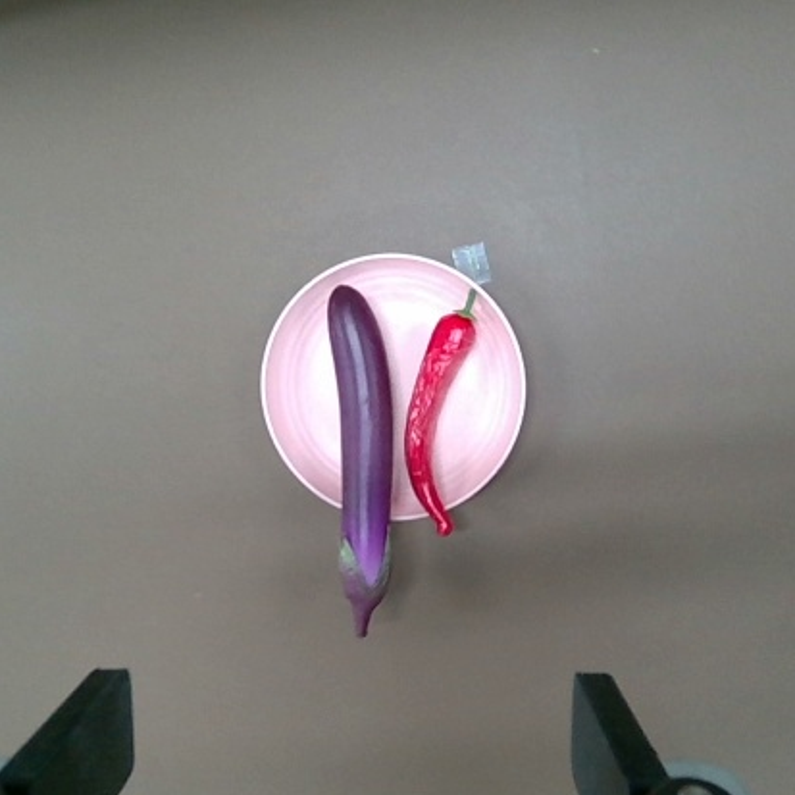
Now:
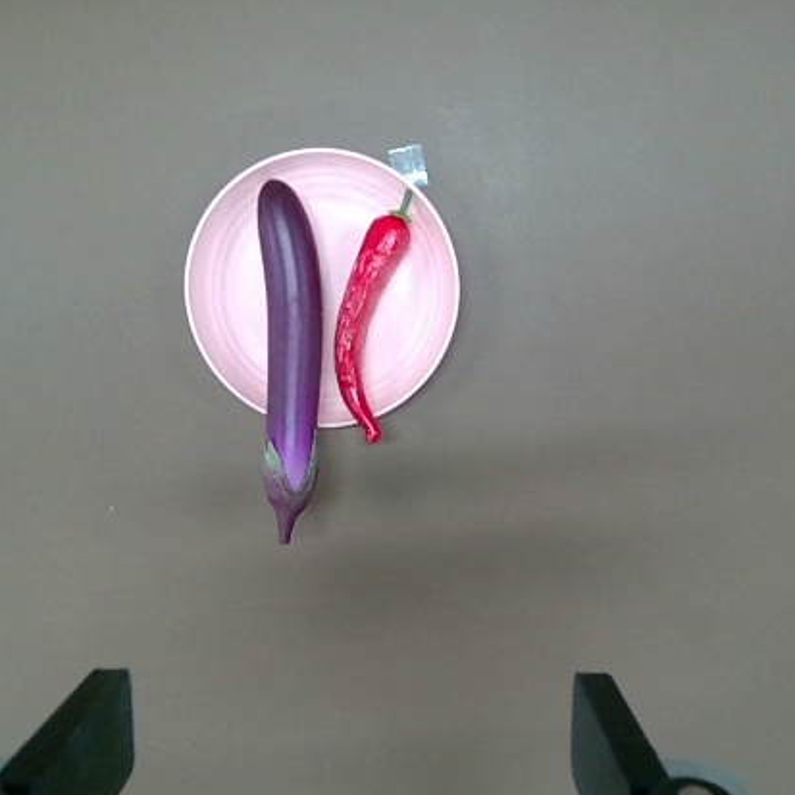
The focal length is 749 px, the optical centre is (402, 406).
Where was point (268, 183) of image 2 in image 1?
[337, 289]
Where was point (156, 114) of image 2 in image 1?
[232, 226]
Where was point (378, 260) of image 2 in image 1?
[444, 359]
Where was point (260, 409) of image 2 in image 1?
[336, 504]
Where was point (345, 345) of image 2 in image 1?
[415, 441]
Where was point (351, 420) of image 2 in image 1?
[423, 513]
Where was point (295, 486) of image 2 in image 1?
[370, 581]
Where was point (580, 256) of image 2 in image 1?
[646, 344]
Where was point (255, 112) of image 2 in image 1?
[323, 220]
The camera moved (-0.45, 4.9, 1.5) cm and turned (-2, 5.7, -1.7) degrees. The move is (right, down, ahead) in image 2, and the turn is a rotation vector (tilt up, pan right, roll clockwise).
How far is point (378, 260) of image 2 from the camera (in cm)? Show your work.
In image 1: (444, 359)
Lens distortion: small
Without the rotation = (444, 359) rotated by (2, -5.7, 1.7) degrees = (371, 333)
Parallax in y = 333 - 260 = 73 px
Pixels from centre = 333 - 406 = -73 px
Depth = (focal length * move down - pixels from centre * move ahead) / parallax = (749 * 4.9 - (-73) * 1.5) / 73 = (3670.1 - (-109.5)) / 73 = 3779.6 / 73 = 51.8 cm
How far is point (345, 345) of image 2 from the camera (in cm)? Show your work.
In image 1: (415, 441)
Lens distortion: small
Without the rotation = (415, 441) rotated by (2, -5.7, 1.7) degrees = (340, 414)
Parallax in y = 414 - 345 = 69 px
Pixels from centre = 414 - 406 = 8 px
Depth = (focal length * move down - pixels from centre * move ahead) / parallax = (749 * 4.9 - 8 * 1.5) / 69 = (3670.1 - 12) / 69 = 3658.1 / 69 = 53.0 cm
